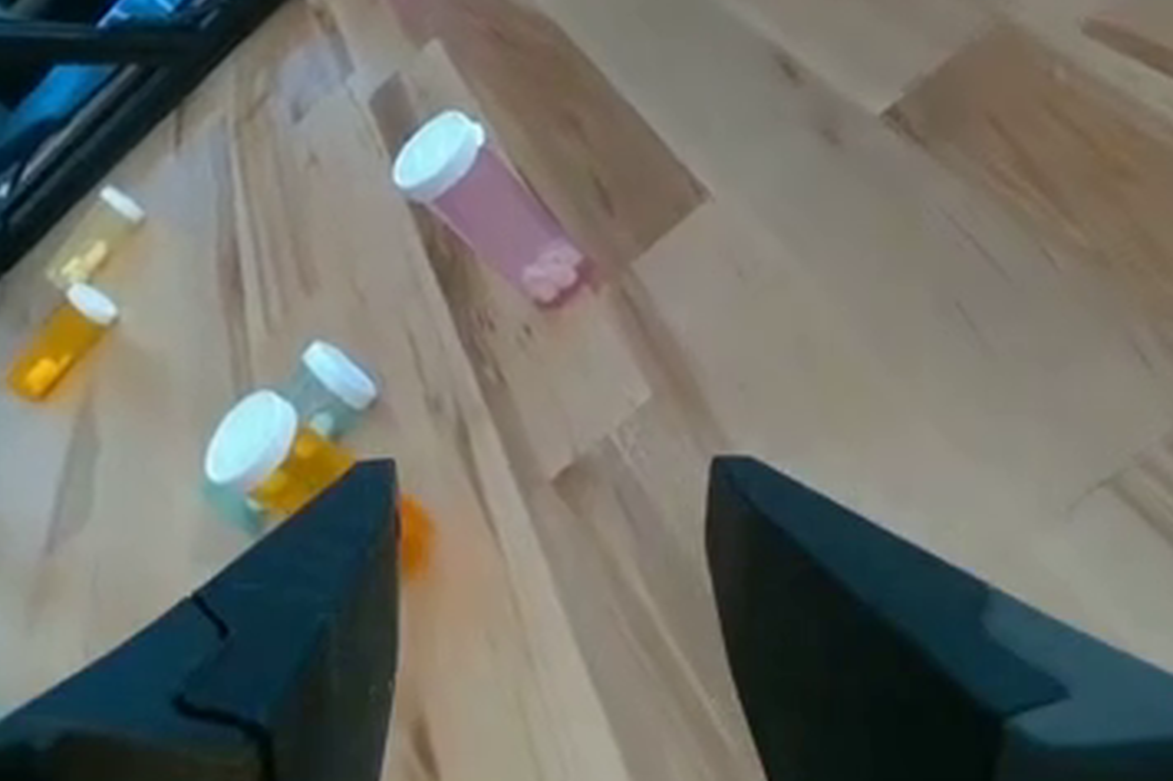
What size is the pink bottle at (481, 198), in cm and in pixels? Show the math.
Real size ≈ 6.7 cm
Endpoints: (416, 133), (575, 291)
Size in the image = sqrt((575 - 416)^2 + (291 - 133)^2) = 224 px
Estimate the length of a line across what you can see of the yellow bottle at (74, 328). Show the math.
Real size ≈ 6.8 cm
Endpoints: (27, 396), (101, 291)
Size in the image = sqrt((101 - 27)^2 + (396 - 291)^2) = 128 px
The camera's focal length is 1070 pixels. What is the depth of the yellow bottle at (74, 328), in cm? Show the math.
Depth = focal length * real size / size in the image = 1070 * 6.8 / 128 = 56.8 cm
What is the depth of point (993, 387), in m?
0.212
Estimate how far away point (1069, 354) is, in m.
0.206
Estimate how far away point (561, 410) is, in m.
0.290
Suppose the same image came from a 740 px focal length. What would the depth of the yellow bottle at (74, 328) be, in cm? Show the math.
Depth = focal length * real size / size in the image = 740 * 6.8 / 128 = 39.3 cm
